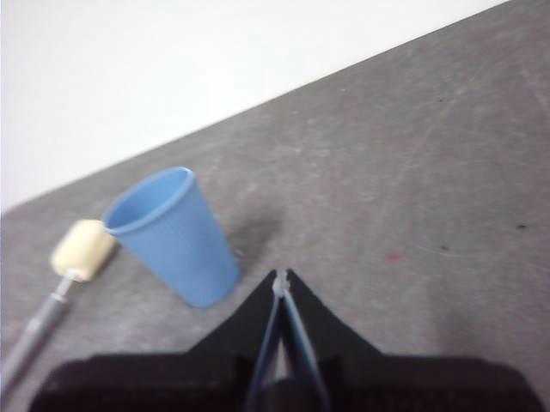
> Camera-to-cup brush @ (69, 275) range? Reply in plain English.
It's roughly 476 millimeters from the lens.
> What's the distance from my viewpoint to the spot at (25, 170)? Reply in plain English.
The camera is 899 millimeters from the spot at (25, 170).
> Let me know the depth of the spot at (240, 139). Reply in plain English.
655 millimeters from the camera.
